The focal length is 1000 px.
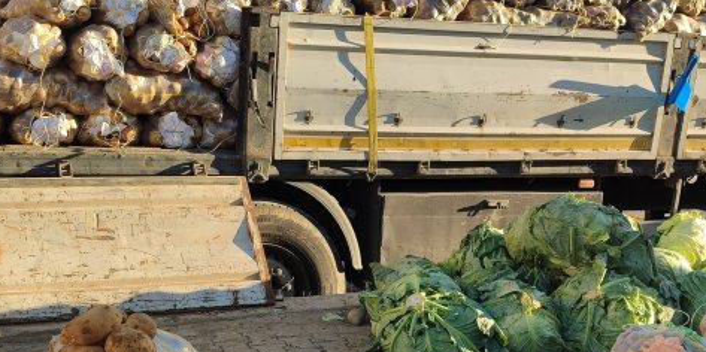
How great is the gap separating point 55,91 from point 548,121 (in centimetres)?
348

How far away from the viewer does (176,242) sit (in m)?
6.31

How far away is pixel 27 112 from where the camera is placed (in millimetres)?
6374

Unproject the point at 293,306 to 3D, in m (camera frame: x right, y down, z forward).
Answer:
(-0.39, 0.86, 6.56)

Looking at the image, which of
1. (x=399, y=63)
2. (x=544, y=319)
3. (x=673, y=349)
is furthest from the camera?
(x=399, y=63)

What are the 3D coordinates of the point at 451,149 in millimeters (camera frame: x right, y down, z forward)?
(697, -185, 7079)

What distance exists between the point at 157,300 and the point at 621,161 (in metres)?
3.74

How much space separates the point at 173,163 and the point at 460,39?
217cm

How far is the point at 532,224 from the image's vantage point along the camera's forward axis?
6293 mm

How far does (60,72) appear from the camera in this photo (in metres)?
6.40

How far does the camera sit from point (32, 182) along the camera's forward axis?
6.13 m

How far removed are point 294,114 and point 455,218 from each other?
1.49m

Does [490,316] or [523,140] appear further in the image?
[523,140]

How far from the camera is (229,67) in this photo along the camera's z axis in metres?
6.69

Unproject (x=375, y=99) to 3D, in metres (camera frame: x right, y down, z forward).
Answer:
(0.15, -0.52, 6.79)

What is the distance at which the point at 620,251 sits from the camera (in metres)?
6.11

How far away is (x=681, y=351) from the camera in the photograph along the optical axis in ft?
11.1

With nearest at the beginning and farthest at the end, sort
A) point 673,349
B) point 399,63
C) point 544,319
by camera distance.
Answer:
point 673,349, point 544,319, point 399,63

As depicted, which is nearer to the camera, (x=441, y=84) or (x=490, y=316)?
(x=490, y=316)

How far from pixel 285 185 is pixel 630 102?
2.76 metres

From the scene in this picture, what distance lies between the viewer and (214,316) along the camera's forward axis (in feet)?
20.6

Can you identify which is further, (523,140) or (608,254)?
(523,140)

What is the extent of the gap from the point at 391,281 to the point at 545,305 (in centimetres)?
95
